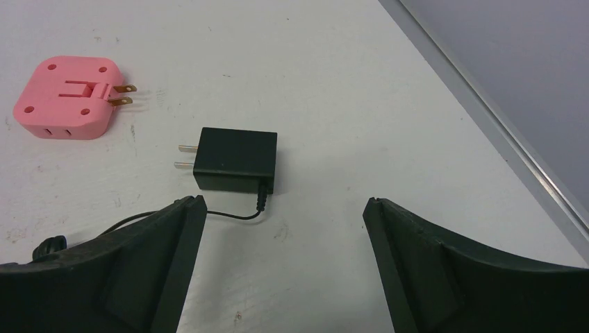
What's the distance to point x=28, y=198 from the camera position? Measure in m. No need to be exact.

0.19 m

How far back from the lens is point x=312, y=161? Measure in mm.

218 mm

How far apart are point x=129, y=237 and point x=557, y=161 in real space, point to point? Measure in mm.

322 mm

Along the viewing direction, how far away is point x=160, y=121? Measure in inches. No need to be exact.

9 in

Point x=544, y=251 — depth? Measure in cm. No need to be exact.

20 cm

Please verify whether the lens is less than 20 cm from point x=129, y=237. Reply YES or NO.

YES

